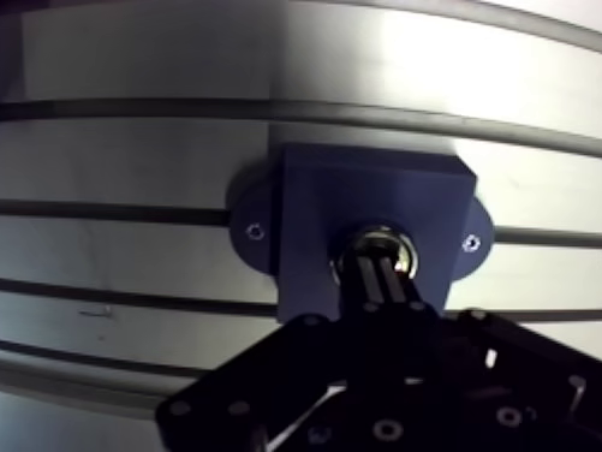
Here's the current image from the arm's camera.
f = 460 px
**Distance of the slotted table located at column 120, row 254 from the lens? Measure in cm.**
Roughly 21.3 cm from the viewpoint.

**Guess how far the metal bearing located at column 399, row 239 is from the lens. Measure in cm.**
17.6 cm from the camera.

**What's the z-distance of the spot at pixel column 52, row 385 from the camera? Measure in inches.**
Somewhere near 10.0 in.

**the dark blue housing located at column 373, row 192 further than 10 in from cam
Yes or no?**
No

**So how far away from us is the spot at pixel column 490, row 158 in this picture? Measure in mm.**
Approximately 191 mm.

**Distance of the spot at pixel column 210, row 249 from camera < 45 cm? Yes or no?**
Yes

